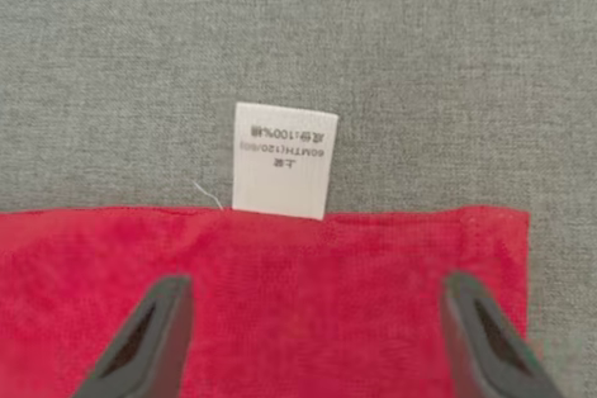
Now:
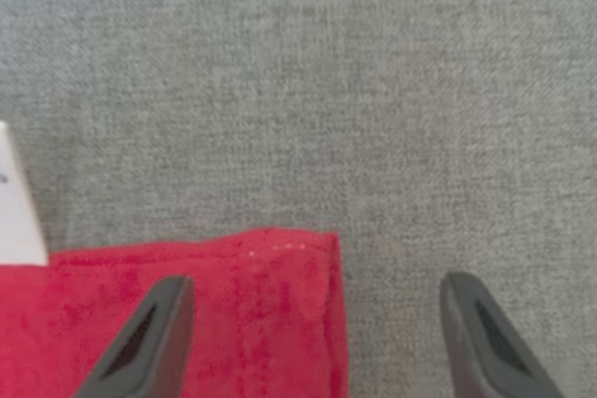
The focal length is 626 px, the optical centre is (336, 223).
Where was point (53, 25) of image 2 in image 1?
[328, 63]
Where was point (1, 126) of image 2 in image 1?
[335, 117]
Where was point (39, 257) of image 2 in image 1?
[319, 214]
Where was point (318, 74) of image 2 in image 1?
[513, 109]
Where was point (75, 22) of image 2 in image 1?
[343, 62]
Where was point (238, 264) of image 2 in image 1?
[457, 230]
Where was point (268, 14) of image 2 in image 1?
[478, 67]
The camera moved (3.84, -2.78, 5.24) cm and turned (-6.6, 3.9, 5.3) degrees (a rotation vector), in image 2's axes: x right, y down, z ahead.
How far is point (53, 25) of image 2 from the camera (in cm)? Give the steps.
Match in image 1: (328, 63)
Lens distortion: small
Corrected for the turn = (328, 63) rotated by (6.6, -3.9, -5.3) degrees = (265, -14)
Shift in x = 265 − 53 = 212 px
Pixels from centre = 265 − 336 = -71 px
Depth = (focal length × move right − pixels from centre × move ahead) ÷ shift = (626 × 3.84 − (-71) × 5.24) ÷ 212 = (2403.84 − (-372.04)) ÷ 212 = 2775.88 ÷ 212 = 13.1 cm
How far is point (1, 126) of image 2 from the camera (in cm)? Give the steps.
Match in image 1: (335, 117)
Lens distortion: small
Corrected for the turn = (335, 117) rotated by (6.6, -3.9, -5.3) degrees = (278, 43)
Shift in x = 278 − 1 = 277 px
Pixels from centre = 278 − 336 = -58 px
Depth = (focal length × move right − pixels from centre × move ahead) ÷ shift = (626 × 3.84 − (-58) × 5.24) ÷ 277 = (2403.84 − (-303.92)) ÷ 277 = 2707.76 ÷ 277 = 9.8 cm
